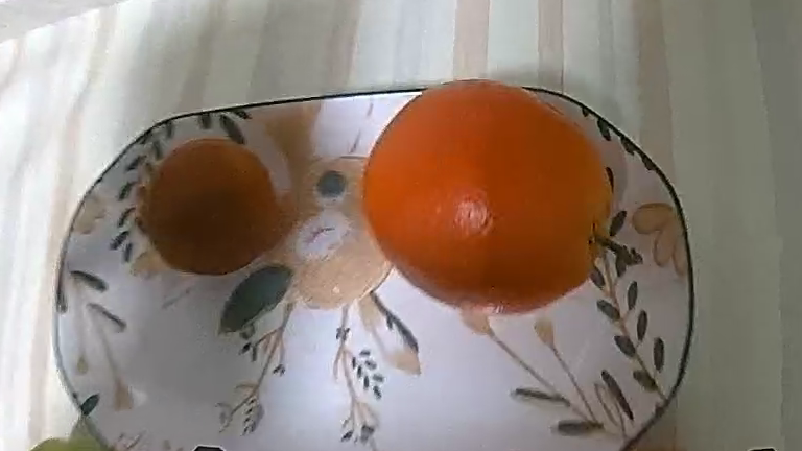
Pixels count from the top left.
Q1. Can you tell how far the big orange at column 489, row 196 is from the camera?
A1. About 186 mm.

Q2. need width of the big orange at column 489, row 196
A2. About 77 mm.

